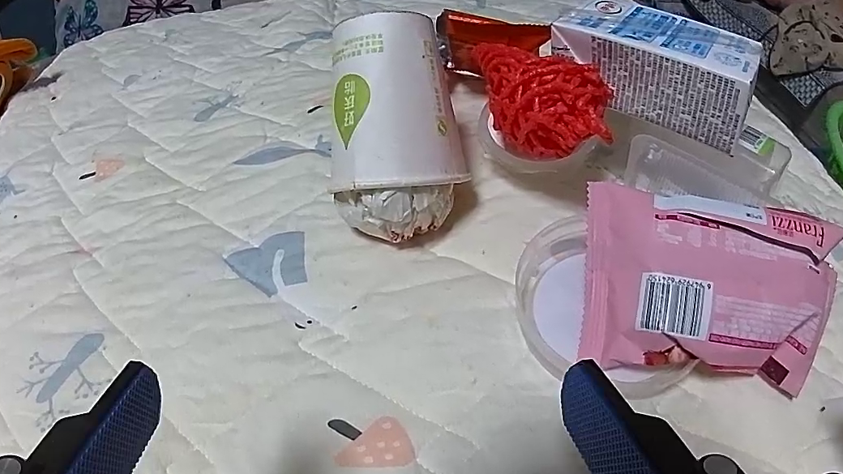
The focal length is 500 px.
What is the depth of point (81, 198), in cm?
32.0
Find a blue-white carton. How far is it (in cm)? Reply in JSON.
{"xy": [661, 71], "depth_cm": 19.1}
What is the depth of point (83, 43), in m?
0.61
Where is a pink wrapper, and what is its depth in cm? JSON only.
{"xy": [706, 282], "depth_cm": 15.5}
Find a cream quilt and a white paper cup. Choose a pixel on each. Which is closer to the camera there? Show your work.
Cream quilt: at (211, 290), depth ≈ 24.1 cm
White paper cup: at (394, 108), depth ≈ 21.8 cm
Compare the depths: 21.8 < 24.1
Closer to the camera: white paper cup
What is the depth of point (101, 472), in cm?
7.6
